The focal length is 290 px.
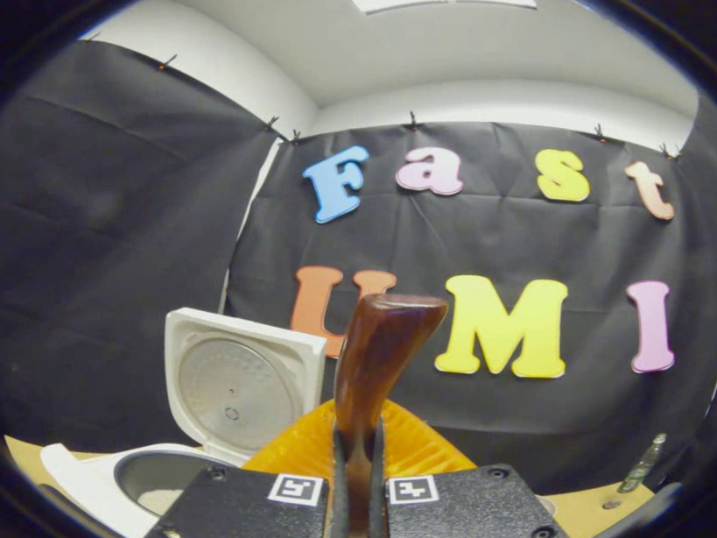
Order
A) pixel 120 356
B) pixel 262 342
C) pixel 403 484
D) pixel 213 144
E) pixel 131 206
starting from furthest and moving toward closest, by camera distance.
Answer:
pixel 213 144 > pixel 131 206 > pixel 120 356 > pixel 262 342 > pixel 403 484

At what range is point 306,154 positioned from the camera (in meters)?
1.10

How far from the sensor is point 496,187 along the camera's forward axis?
79.9 centimetres

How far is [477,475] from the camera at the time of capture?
0.06 meters

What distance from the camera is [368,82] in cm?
183.7

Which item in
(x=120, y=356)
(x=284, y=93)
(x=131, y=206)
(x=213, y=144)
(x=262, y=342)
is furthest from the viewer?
(x=284, y=93)

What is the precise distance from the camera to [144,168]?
0.62m

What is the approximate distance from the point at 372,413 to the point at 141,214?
0.88 meters

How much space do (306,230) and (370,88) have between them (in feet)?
6.10

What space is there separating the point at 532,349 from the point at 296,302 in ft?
2.25

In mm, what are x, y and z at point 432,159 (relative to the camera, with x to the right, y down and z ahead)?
(260, -448, 915)

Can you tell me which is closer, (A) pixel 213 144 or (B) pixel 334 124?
(A) pixel 213 144

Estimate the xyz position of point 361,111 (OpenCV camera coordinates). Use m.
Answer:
(0.023, -1.393, 1.878)

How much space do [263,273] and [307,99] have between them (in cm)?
200.7

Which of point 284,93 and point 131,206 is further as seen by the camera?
point 284,93

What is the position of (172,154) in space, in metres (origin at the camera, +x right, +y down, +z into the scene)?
(-0.609, -0.444, 0.706)

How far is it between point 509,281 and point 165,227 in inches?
40.19

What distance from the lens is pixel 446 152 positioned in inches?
35.69

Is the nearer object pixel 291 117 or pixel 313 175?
pixel 313 175

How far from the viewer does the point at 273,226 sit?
38.11 inches

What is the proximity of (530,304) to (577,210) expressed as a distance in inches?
15.74

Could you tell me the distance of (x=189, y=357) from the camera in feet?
0.92

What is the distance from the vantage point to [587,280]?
60.1cm
